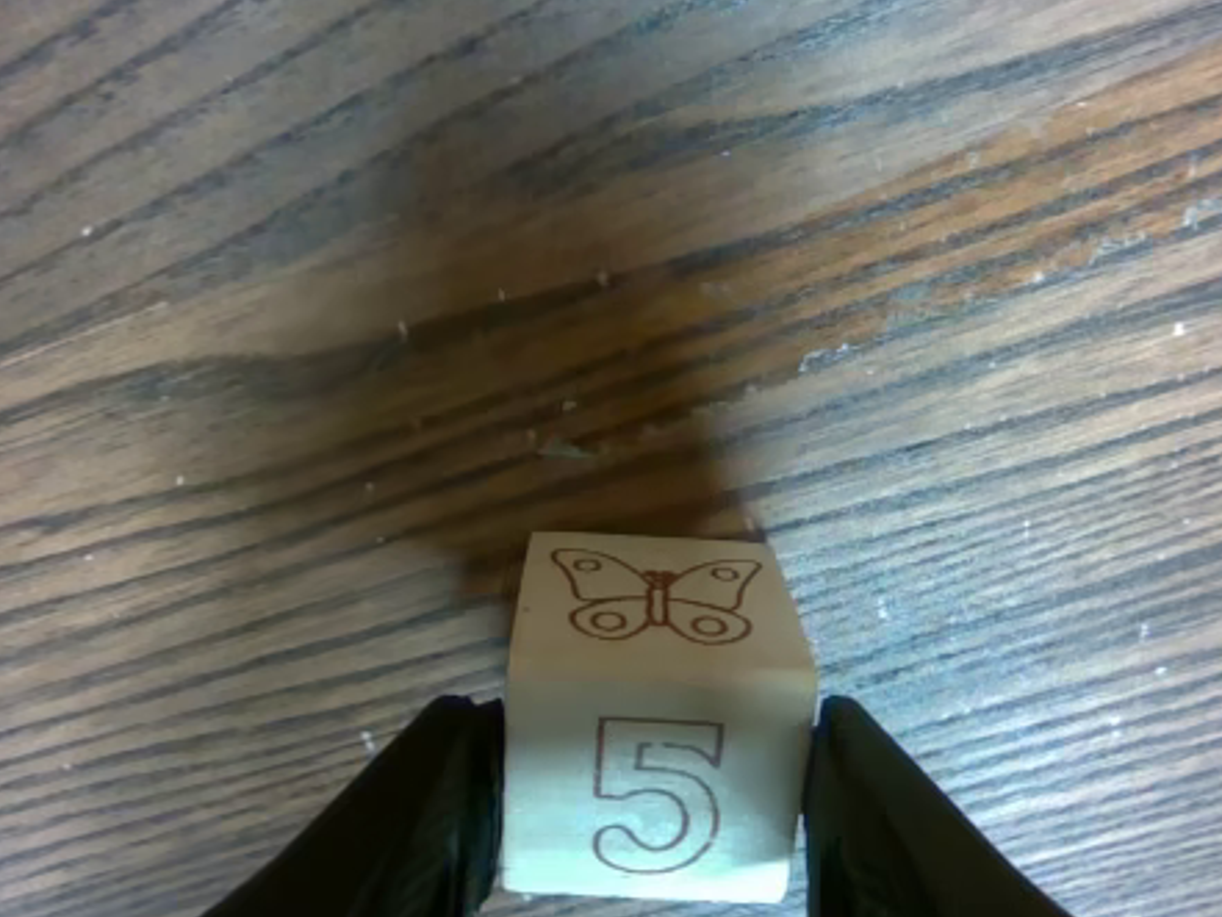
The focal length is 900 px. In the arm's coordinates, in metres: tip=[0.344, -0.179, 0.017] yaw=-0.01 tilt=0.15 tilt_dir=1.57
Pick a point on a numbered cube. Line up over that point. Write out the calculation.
Numbered cube: at (660, 699)
Where the gripper would land: (615, 747)
Gap right in the picture ≈ 0.004 m
Gap up in the picture ≈ 0.010 m
Picture right, in the arm's axes = (cos(yaw), sin(yaw)) = (cos(-0.01), sin(-0.01)) = (1.000, -0.010)
Picture up, in the arm's axes = (-sin(yaw), cos(yaw)) = (0.010, 1.000)
Move = gap right × picture right + gap up × picture up = 0.004 × (1.000, -0.010) + 0.010 × (0.010, 1.000) = (0.004, 0.010) m
New position = tip + move = (0.344, -0.179) + (0.004, 0.010) = (0.348, -0.169) m
Distance to move = √(0.004² + 0.010²) = 0.011 m
Already lined up (within 0.02 m)? 0.011 < 0.02, so yes
